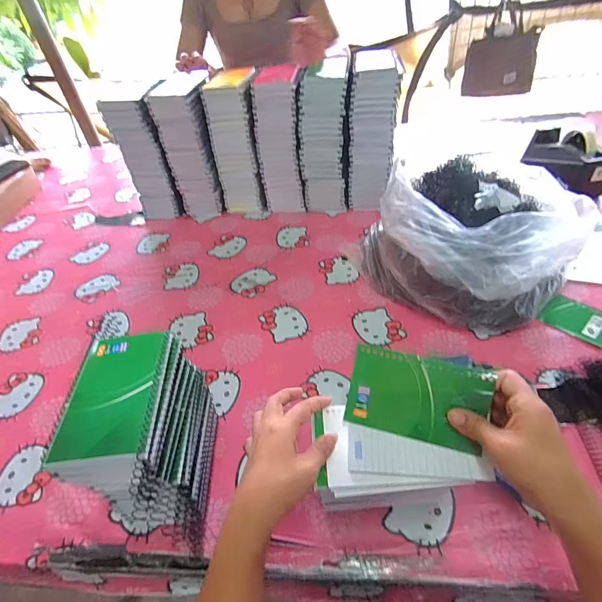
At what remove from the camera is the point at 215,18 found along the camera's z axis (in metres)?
1.143

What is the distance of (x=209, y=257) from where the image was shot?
0.786m

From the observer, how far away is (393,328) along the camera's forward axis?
601mm

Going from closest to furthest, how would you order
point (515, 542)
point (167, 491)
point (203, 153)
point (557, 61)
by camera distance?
point (167, 491), point (515, 542), point (203, 153), point (557, 61)

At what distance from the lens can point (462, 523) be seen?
1.294 feet

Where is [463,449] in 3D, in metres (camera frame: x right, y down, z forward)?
(0.153, 0.140, 0.345)

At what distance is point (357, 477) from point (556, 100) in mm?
2068

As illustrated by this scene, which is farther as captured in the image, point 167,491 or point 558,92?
point 558,92

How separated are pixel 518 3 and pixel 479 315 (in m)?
1.638

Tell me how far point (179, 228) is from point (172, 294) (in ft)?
0.764

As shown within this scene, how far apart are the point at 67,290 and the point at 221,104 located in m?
0.490

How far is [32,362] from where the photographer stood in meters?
0.614

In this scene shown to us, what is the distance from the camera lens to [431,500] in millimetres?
416

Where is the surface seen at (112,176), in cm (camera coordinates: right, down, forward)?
(-58.6, -38.5, 113.7)

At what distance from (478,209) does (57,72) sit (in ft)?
5.331

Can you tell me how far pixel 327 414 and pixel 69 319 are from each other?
1.804 feet

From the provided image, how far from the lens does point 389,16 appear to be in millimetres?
1608

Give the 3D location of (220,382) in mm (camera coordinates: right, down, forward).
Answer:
(-122, 125, 554)

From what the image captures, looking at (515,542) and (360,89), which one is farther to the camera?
(360,89)

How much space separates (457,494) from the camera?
417mm

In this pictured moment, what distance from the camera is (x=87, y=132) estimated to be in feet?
4.806

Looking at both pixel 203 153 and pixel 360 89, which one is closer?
pixel 360 89

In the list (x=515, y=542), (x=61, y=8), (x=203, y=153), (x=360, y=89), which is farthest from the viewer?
(x=61, y=8)
